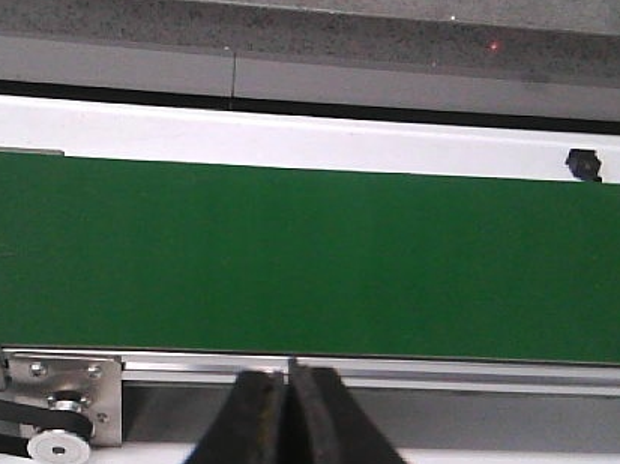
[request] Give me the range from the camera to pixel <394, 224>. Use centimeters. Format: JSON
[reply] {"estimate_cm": 42.6}
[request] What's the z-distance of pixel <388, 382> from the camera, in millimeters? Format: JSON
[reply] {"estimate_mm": 356}
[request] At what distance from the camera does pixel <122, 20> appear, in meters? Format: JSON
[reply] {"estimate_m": 0.577}
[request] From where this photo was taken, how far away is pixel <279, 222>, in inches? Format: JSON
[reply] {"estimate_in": 16.4}
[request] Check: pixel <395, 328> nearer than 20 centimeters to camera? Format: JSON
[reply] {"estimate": false}
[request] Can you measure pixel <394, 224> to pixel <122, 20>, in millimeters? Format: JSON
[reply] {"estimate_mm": 295}
